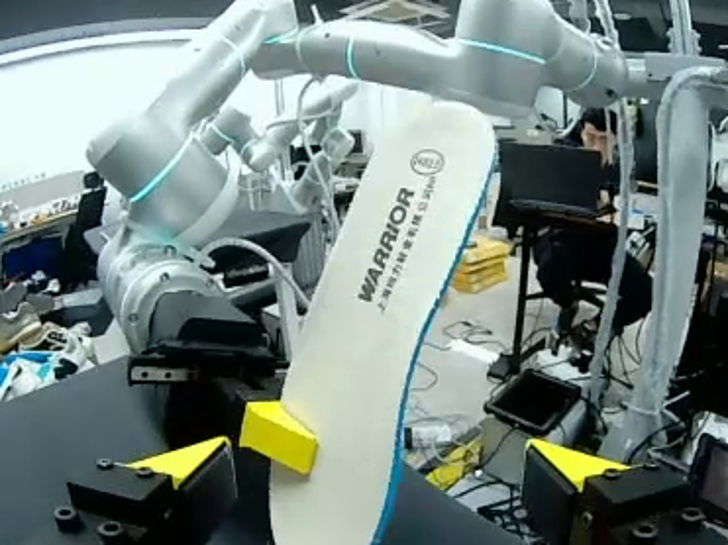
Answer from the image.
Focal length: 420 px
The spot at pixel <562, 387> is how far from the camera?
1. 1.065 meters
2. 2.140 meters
1.
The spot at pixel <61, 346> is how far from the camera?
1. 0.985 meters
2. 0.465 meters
1.
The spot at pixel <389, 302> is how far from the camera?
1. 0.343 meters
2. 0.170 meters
2.
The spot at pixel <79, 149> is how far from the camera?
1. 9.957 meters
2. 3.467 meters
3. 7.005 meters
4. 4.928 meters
2.
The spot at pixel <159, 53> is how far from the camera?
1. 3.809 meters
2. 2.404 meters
1.
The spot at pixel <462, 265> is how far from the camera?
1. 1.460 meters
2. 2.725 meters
2.
